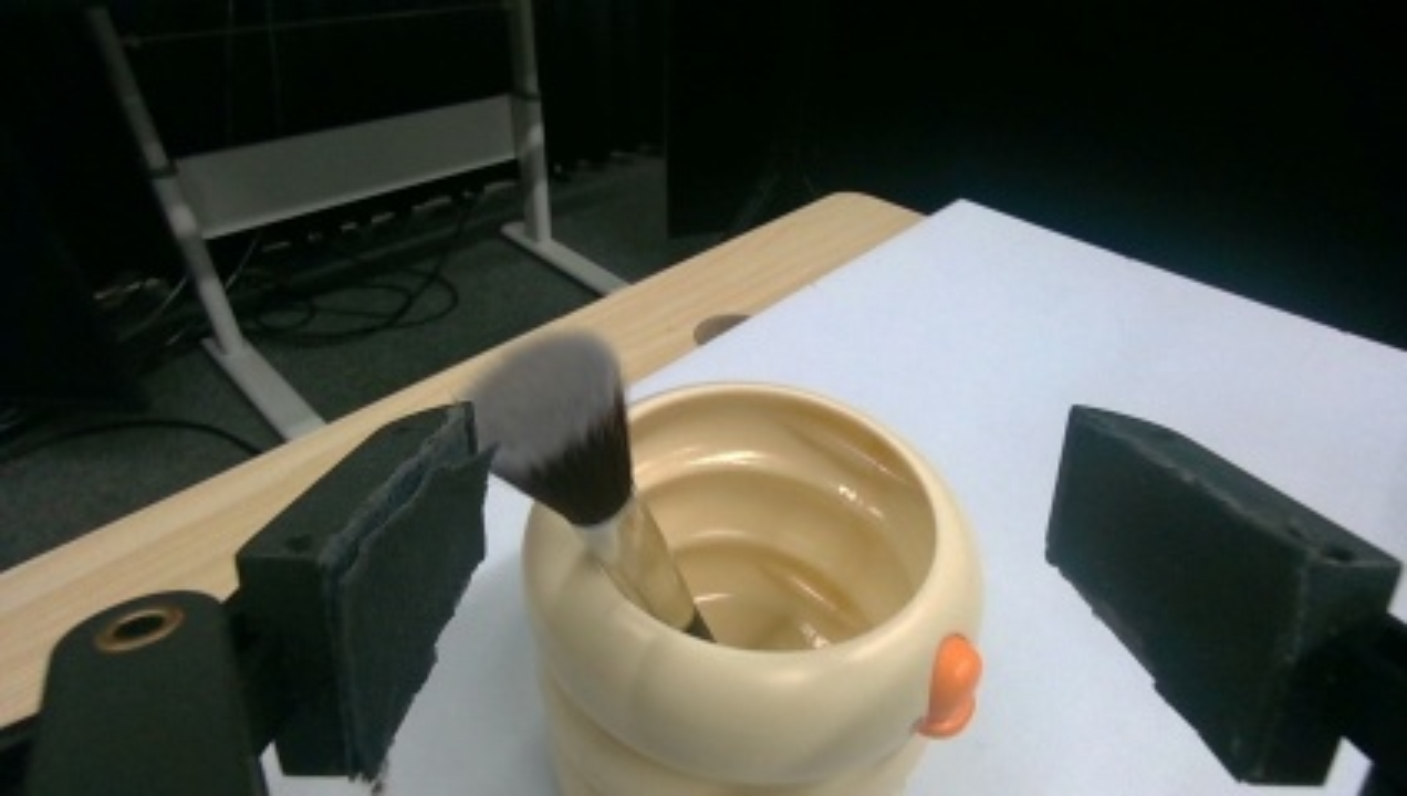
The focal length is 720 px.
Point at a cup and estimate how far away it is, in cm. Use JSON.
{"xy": [781, 661], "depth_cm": 13.1}
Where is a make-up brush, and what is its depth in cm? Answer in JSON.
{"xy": [555, 432], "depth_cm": 9.7}
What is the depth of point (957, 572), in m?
0.149
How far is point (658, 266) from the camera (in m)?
1.795
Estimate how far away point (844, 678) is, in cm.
13.1
